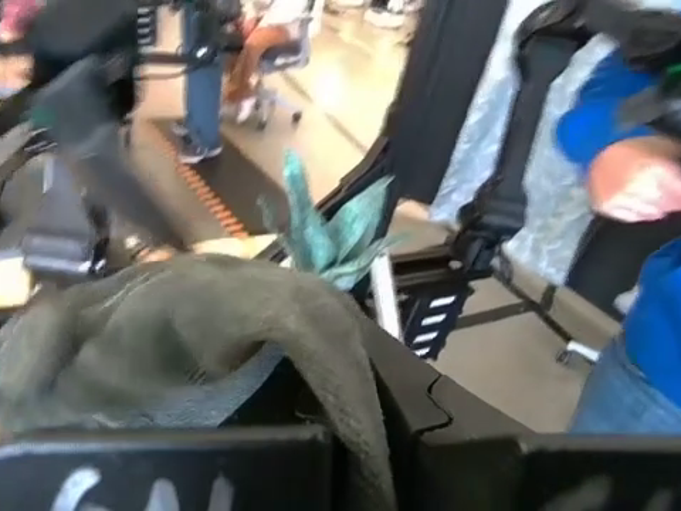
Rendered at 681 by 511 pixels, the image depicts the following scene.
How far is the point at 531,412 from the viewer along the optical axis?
171.4 centimetres

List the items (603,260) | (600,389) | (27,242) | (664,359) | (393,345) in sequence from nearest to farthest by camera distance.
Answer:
(393,345) → (27,242) → (664,359) → (600,389) → (603,260)

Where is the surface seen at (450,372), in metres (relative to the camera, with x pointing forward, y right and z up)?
(1.773, 0.415, -0.446)

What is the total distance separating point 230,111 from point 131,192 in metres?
3.416

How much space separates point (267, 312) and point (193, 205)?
7.902ft

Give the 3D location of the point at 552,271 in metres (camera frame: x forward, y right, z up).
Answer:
(2.331, 1.043, -0.081)

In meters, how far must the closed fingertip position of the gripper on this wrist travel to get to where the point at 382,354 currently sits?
0.026

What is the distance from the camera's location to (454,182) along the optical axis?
2463 millimetres

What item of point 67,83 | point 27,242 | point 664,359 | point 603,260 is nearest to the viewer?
point 67,83

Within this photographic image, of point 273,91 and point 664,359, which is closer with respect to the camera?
point 664,359

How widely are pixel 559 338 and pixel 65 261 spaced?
2.111m

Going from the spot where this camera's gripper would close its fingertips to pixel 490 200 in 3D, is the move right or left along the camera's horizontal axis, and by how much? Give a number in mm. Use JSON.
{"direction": "right", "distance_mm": 238}

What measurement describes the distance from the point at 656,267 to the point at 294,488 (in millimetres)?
824

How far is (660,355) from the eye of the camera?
698mm

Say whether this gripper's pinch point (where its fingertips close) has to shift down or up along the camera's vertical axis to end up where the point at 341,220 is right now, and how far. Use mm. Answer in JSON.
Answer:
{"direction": "up", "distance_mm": 59}

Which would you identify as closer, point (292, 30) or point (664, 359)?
point (664, 359)

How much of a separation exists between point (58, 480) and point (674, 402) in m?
0.852

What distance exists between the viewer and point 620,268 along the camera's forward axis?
2084 mm

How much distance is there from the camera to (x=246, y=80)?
324.3 centimetres

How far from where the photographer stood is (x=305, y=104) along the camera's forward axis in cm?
374.0

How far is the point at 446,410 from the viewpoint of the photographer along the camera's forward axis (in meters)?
0.065

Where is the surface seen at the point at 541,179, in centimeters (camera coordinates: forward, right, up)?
(226.8, 96.0, 36.4)

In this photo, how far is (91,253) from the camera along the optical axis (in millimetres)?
443

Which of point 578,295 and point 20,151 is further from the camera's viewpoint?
point 578,295

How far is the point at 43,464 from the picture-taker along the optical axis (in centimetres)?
3.4

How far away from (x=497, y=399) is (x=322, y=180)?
65.98 inches

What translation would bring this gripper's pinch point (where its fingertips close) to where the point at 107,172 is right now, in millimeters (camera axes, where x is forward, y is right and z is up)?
(64, -94, 52)
